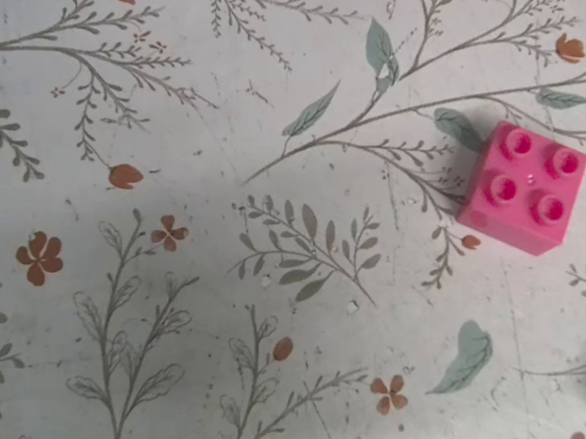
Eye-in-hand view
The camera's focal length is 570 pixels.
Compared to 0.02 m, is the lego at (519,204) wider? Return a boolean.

True

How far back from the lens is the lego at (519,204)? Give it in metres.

0.186 m

